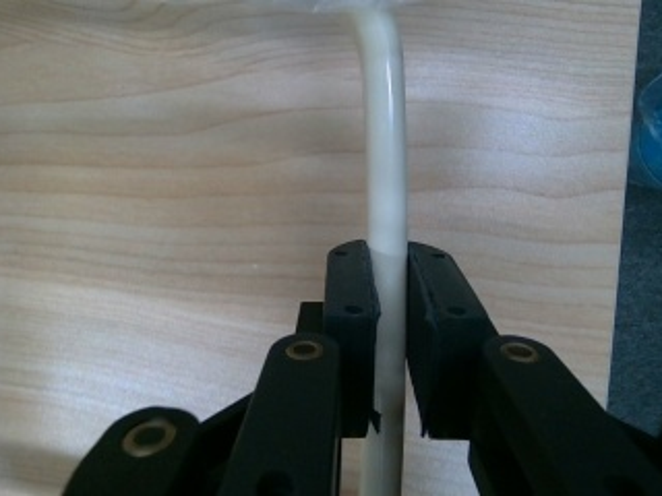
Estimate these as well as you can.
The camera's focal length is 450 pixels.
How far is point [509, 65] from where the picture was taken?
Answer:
About 15.5 centimetres.
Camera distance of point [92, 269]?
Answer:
About 15.7 centimetres.
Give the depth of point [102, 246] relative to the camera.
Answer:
About 15.7 centimetres.
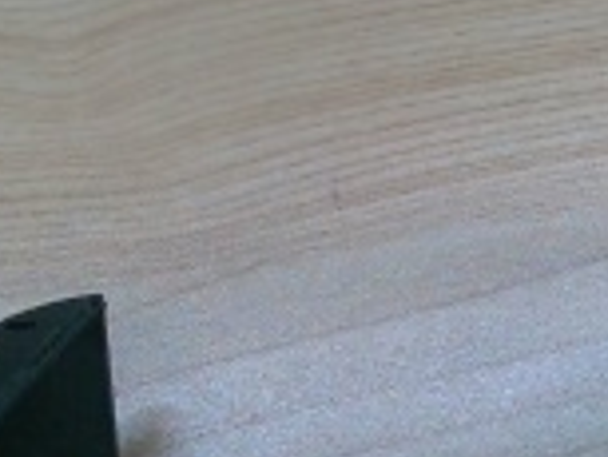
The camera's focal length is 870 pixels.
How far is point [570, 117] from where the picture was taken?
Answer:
About 13.3 centimetres.
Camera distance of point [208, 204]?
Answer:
About 12.6 centimetres.
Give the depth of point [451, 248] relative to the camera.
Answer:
About 12.1 centimetres.
